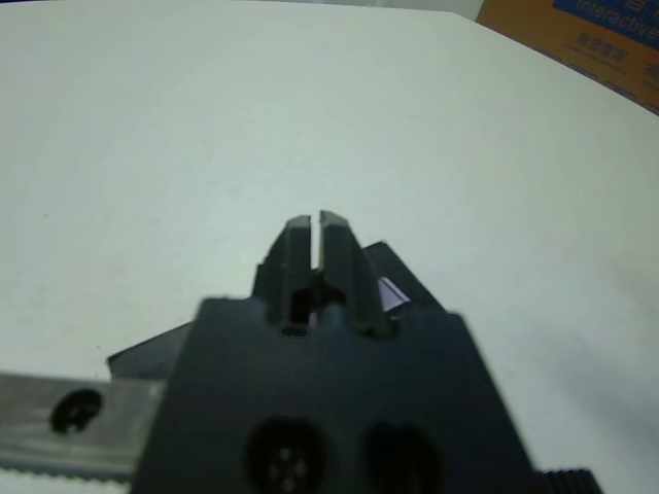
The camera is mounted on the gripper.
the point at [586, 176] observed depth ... 10.3 inches
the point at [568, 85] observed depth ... 15.9 inches
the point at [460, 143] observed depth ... 10.5 inches
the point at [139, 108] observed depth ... 9.0 inches
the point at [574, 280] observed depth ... 7.2 inches
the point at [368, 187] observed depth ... 8.3 inches
